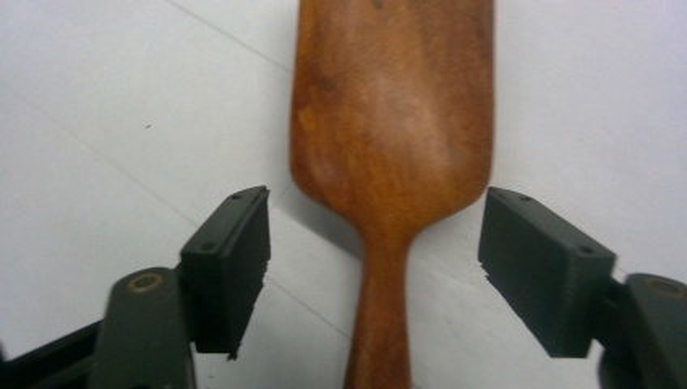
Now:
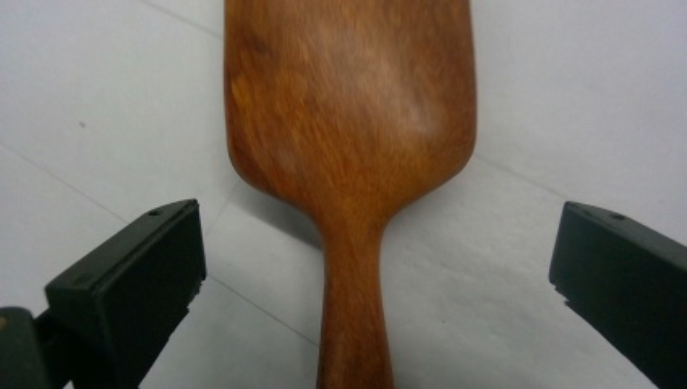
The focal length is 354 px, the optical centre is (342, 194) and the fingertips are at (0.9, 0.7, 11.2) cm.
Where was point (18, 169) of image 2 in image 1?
[88, 160]
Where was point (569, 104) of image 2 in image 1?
[563, 153]
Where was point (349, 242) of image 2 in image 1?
[386, 249]
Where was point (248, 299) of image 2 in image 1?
[286, 290]
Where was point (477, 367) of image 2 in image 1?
[474, 361]
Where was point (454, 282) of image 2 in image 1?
[460, 291]
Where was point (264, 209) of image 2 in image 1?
[306, 216]
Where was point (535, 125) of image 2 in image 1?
[535, 168]
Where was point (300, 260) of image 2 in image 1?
[334, 261]
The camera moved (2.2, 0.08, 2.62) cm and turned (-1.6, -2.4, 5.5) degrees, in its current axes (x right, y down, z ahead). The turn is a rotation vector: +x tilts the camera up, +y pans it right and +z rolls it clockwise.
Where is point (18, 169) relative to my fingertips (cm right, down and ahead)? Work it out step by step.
Same point in image 1: (88, 160)
Lens distortion: small
Without the rotation = (88, 160) rotated by (1.6, 2.4, -5.5) degrees = (107, 174)
Shift in x = 107 − 18 = 89 px
Pixels from centre = 107 − 342 = -235 px
Depth = (focal length × move right − pixels from centre × move ahead) / shift = (354 × 2.2 − (-235) × 2.62) / 89 = (778.8 − (-615.7)) / 89 = 1394.5 / 89 = 15.7 cm
Right of the camera ≈ -14.6 cm
Down from the camera ≈ -1.1 cm
From the fingertips = (right, down, depth) − fingertips = (-14.6, -1.1, 15.7) − (0.9, 0.7, 11.2) = (-15.5, -1.8, 4.5) cm
Between the fingers? no
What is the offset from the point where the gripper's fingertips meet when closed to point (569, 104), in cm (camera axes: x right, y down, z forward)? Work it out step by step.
Same point in image 1: (563, 153)
Lens distortion: small
Without the rotation = (563, 153) rotated by (1.6, 2.4, -5.5) degrees = (580, 119)
Shift in y = 119 − 104 = 15 px
Pixels from centre = 119 − 194 = -75 px
Depth = (focal length × move down − pixels from centre × move ahead) / shift = (354 × 0.08 − (-75) × 2.62) / 15 = (28.32 − (-196.5)) / 15 = 224.82 / 15 = 15.0 cm
Right of the camera = (x − centre x) × depth / focal length = (569 − 342) × 15.0 / 354 = 9.6 cm
Down from the camera = (y − centre y) × depth / focal length = (104 − 194) × 15.0 / 354 = -3.8 cm
From the fingertips = (right, down, depth) − fingertips = (9.6, -3.8, 15.0) − (0.9, 0.7, 11.2) = (8.7, -4.5, 3.8) cm
Between the fingers? no
